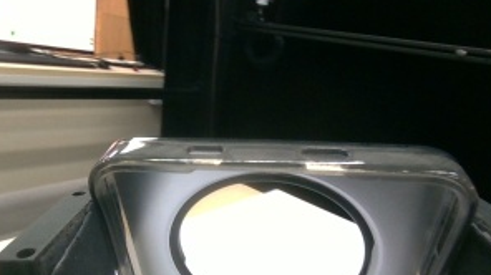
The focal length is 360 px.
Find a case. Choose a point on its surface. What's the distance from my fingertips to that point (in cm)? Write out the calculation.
Where the fingertips would meet: pixel (259, 201), depth ~ 11.4 cm
Case: pixel (398, 189), depth ~ 6.9 cm
Ahead = object depth - fingertip depth = 6.9 - 11.4 = -4.5 cm
Right of the fingertips ~ 2.3 cm
Down from the fingertips ~ -0.5 cm
Straight-line distance = sqrt(ahead**2 + right**2 + down**2) = sqrt((-4.5)**2 + 2.3**2 + (-0.5)**2) = 5.1 cm
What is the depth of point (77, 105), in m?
1.586
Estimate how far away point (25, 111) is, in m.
1.420
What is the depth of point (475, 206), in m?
0.069
